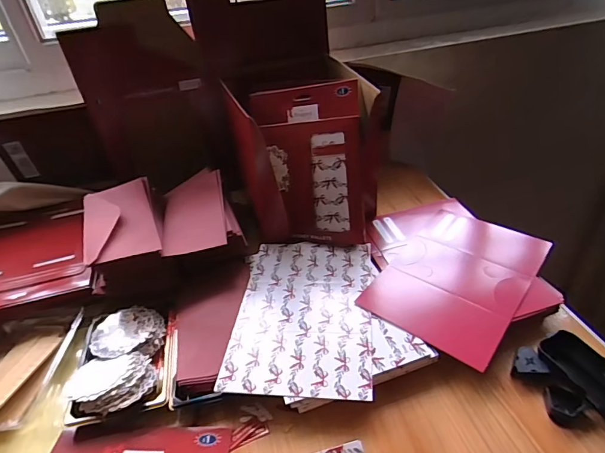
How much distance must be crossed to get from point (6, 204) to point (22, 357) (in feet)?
0.992

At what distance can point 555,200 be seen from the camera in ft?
4.717

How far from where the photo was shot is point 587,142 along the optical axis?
1219 millimetres

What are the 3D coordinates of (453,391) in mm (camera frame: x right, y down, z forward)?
(174, 190, 472)

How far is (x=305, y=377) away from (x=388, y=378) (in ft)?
0.312

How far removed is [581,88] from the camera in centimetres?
121.6

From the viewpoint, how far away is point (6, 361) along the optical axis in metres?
0.549

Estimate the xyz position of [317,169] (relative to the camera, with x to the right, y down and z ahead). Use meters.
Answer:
(0.023, -0.085, 0.624)

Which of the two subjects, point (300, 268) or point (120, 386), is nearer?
point (120, 386)

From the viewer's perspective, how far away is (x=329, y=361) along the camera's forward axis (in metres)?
0.483

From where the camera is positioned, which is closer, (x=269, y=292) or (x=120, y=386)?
(x=120, y=386)

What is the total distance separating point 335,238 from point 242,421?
11.43 inches

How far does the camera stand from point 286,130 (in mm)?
634

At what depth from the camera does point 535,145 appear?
1444 millimetres

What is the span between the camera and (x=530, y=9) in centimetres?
94.6

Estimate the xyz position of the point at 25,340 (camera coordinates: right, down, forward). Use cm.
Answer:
(-37.7, 15.5, 57.9)

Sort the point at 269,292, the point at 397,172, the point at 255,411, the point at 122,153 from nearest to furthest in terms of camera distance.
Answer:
the point at 255,411 < the point at 269,292 < the point at 122,153 < the point at 397,172

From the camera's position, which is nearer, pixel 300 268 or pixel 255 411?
pixel 255 411

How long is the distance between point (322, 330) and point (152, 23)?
53.8 centimetres

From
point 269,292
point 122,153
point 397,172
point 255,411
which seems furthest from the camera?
point 397,172

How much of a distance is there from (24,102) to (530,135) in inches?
58.82

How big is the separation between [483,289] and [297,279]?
25.6 cm

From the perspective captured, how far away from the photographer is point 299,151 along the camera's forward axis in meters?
0.633
